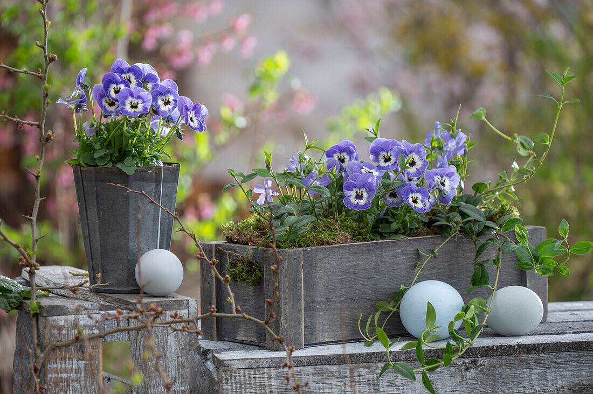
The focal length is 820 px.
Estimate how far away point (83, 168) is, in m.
0.843
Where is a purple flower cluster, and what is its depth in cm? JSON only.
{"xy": [139, 97], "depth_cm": 82.2}
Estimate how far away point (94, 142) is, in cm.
84.8
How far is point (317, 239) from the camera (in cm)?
85.7
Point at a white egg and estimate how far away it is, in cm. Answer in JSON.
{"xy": [438, 300], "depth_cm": 84.9}
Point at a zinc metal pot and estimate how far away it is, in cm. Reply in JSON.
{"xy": [123, 219], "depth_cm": 84.4}
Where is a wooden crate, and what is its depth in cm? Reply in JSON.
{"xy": [345, 286], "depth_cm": 86.3}
